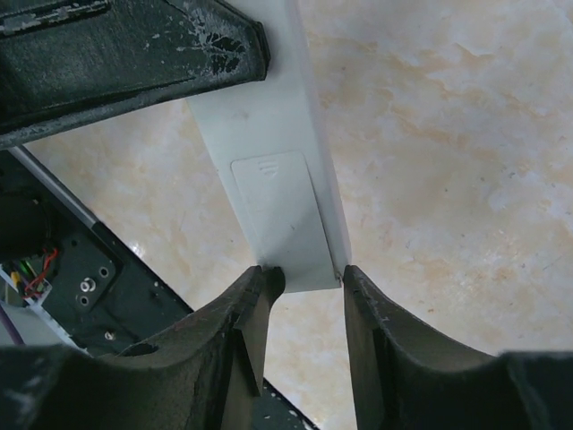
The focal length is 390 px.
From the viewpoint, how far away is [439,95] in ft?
0.877

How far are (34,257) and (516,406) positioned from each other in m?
0.440

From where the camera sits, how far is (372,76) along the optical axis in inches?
11.00

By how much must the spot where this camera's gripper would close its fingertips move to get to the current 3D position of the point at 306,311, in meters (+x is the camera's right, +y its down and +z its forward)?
(0.011, 0.060, 0.178)

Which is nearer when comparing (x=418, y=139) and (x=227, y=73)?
(x=227, y=73)

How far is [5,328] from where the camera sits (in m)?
0.421

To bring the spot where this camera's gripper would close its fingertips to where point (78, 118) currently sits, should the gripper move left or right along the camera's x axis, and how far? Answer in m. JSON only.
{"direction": "left", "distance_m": 0.058}

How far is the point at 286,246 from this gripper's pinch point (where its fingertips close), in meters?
0.018

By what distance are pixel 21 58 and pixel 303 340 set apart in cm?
28.9

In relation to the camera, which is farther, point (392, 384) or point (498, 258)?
point (498, 258)

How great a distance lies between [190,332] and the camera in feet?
0.273

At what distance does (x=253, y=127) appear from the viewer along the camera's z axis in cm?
11.1

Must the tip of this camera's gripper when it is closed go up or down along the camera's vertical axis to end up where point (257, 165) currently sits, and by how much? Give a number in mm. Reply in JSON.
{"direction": "up", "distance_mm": 36}

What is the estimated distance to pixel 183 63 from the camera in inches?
3.67

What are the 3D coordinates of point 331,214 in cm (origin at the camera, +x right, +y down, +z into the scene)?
(1.5, 0.0, 12.7)

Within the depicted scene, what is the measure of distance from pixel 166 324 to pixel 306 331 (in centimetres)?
13.6

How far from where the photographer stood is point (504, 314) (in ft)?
0.912

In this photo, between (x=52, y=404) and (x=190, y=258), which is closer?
(x=52, y=404)

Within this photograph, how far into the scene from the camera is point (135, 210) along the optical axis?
0.362 metres

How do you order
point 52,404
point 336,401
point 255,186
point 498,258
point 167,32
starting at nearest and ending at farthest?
1. point 52,404
2. point 167,32
3. point 255,186
4. point 498,258
5. point 336,401

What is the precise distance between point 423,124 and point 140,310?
0.301 metres

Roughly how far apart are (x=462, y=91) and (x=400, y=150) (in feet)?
0.191

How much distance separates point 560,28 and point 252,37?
9.91 inches

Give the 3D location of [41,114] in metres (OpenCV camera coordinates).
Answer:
(-0.061, -0.025, 0.100)

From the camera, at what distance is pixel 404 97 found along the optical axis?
27.5cm

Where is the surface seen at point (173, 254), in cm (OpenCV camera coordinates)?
(-10.2, 3.6, 35.8)

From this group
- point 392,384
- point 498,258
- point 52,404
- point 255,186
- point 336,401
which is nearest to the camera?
point 52,404
